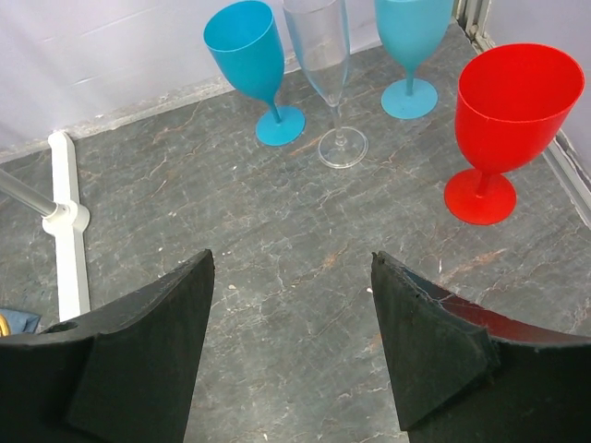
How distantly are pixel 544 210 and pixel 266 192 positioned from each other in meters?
0.321

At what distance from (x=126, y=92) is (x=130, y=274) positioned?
0.298 m

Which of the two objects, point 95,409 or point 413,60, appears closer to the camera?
point 95,409

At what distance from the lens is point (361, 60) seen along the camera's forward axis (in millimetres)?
551

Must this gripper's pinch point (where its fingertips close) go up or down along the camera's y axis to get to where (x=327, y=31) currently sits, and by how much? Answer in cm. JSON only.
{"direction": "up", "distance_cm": 18.2}

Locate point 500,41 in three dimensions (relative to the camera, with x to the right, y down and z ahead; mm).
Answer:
(305, -269, 531)

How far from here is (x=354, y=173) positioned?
45.9cm

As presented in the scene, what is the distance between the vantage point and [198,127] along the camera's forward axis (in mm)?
566

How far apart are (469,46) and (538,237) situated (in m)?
0.304

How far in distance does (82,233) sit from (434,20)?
0.523 m

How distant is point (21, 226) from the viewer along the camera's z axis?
0.559 metres

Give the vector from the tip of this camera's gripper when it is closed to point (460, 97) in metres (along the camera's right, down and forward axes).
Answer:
(0.129, -0.113, 0.126)

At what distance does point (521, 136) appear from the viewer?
262 millimetres

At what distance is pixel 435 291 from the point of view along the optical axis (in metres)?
0.100

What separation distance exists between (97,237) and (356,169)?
376mm

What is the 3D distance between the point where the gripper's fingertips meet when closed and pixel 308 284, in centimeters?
26.2

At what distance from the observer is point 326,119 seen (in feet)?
1.678

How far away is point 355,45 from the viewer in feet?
1.873

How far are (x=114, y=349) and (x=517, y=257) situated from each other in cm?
39.8

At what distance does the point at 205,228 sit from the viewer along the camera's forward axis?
18.68 inches

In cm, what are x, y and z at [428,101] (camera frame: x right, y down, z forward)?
(17.8, -16.3, 48.1)

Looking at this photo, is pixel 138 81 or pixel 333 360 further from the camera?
pixel 138 81

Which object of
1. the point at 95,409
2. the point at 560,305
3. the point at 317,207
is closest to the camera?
the point at 95,409

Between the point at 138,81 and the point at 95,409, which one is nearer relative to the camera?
the point at 95,409

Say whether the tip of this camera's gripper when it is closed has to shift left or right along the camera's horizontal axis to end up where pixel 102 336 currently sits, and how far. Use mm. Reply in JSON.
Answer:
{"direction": "left", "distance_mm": 34}

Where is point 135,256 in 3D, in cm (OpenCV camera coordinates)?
(-21.4, 4.5, 48.1)

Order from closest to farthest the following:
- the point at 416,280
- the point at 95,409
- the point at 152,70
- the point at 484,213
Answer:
the point at 95,409, the point at 416,280, the point at 484,213, the point at 152,70
